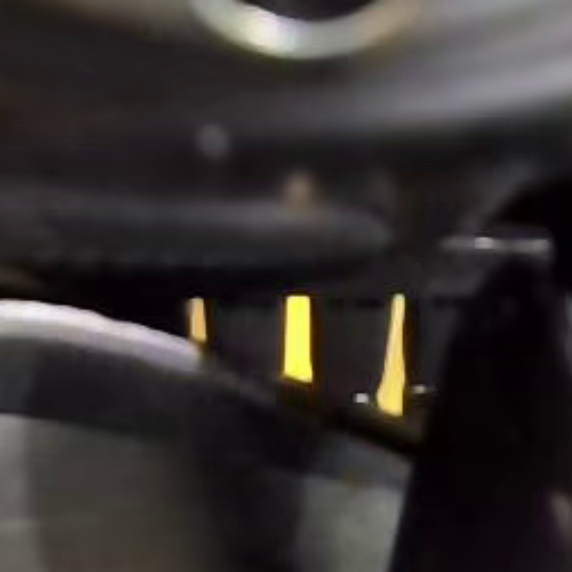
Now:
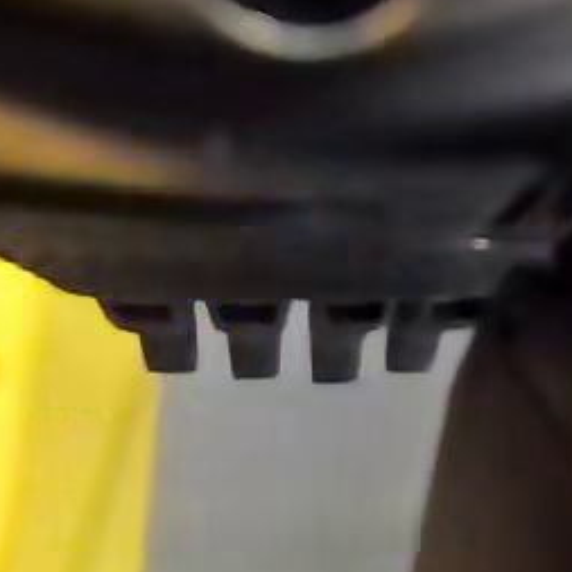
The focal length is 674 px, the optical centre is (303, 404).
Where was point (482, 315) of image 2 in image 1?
on the gripper
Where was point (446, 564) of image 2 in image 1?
on the gripper
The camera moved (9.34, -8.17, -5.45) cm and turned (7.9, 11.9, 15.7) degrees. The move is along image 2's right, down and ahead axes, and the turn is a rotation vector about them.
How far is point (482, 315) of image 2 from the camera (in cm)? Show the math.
Same point in image 1: it moves with the camera, so can't triangulate
Depth by eye ≈ 6.5 cm
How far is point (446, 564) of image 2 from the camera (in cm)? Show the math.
Same point in image 1: it moves with the camera, so can't triangulate
Depth by eye ≈ 6.7 cm
